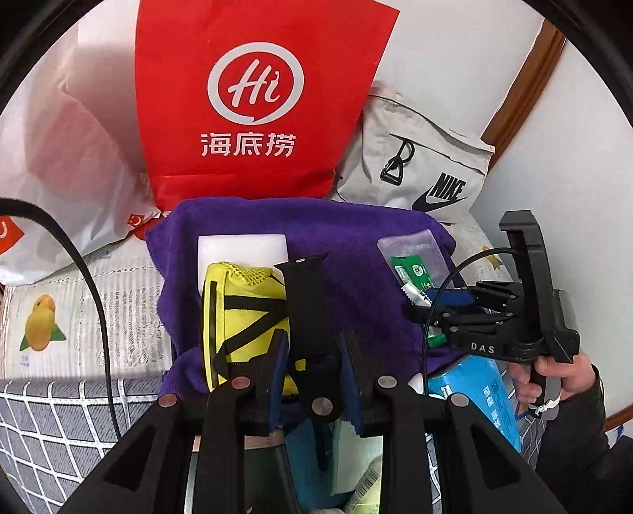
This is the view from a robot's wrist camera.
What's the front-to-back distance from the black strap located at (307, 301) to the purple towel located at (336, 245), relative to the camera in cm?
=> roughly 16.1 cm
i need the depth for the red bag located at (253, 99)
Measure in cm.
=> roughly 17.2 cm
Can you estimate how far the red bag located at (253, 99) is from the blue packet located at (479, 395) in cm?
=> roughly 34.4 cm
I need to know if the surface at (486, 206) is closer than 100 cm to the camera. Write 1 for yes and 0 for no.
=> 1
